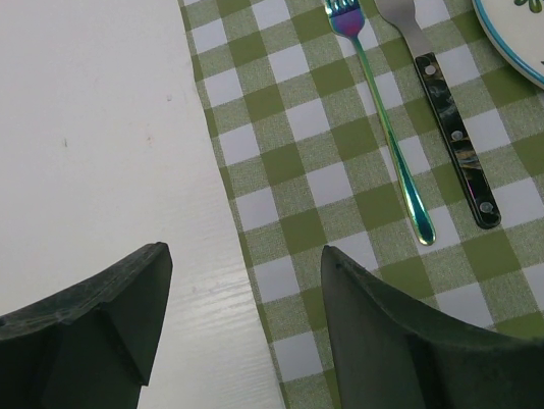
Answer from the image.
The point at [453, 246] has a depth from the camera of 239 millimeters.
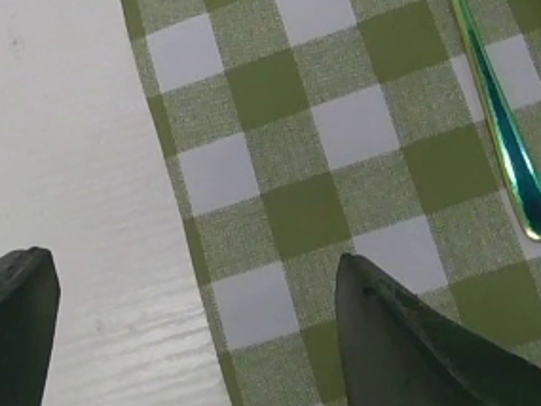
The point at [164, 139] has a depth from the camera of 267 millimeters.
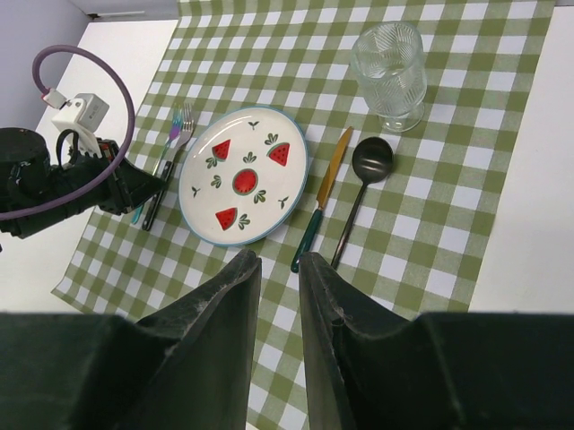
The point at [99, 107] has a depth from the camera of 418 millimeters.
